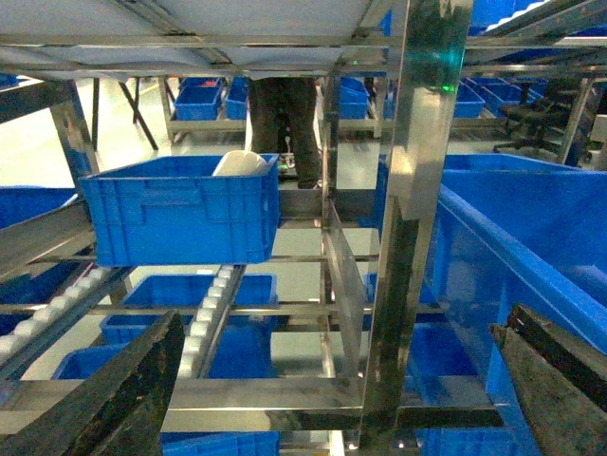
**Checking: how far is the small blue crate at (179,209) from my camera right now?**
Around 25.8 in.

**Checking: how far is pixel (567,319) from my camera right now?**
Around 9.5 in.

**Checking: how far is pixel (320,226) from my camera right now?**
Around 40.7 in.

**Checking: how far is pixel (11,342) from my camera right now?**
Around 18.8 in.

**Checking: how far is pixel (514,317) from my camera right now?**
Around 3.9 in.

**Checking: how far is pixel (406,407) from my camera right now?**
Around 15.6 in.

